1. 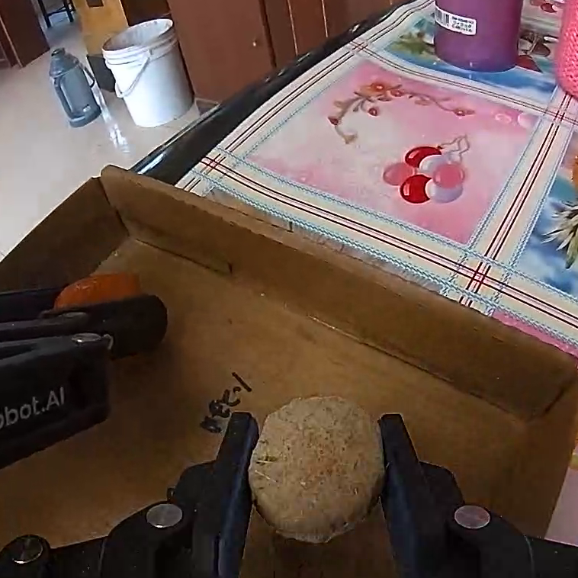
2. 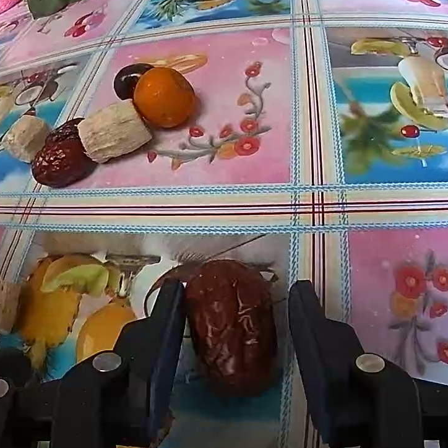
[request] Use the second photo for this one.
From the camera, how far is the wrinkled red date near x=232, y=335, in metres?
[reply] I'd say 0.101 metres.
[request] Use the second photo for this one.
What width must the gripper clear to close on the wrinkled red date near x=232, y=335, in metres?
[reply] It measures about 0.025 metres.
